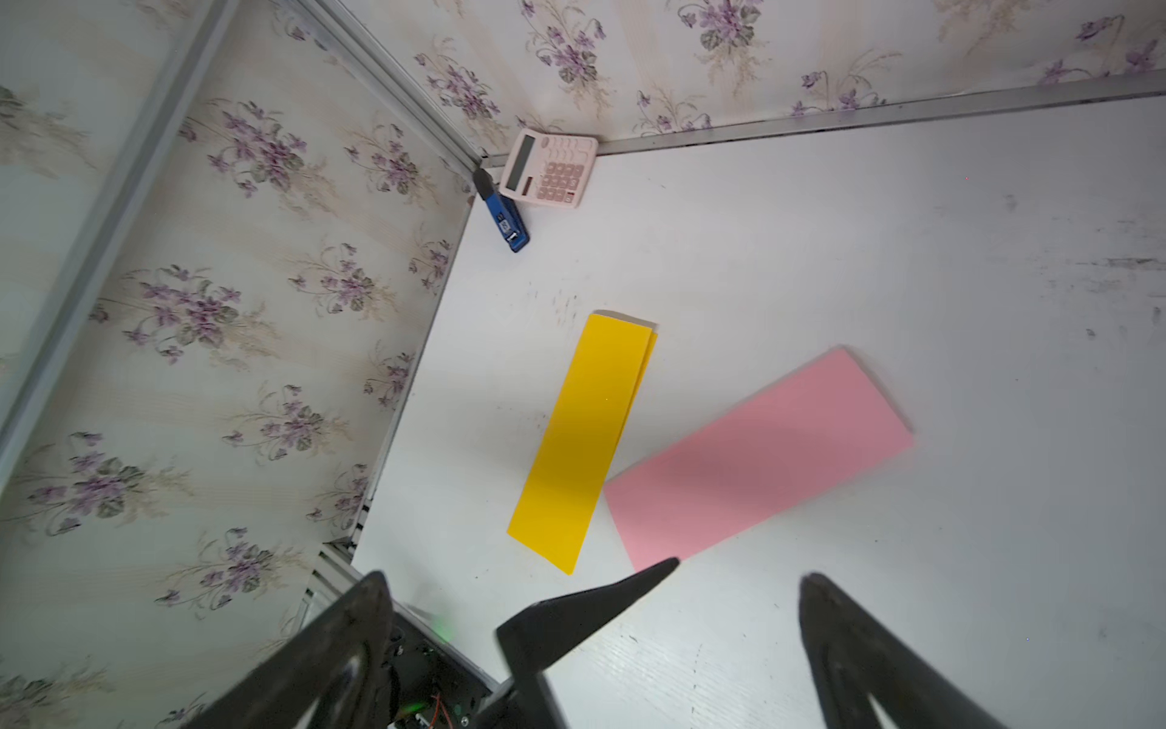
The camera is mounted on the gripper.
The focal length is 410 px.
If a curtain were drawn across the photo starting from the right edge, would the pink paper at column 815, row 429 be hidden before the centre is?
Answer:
yes
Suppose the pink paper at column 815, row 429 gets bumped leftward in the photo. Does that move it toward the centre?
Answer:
yes
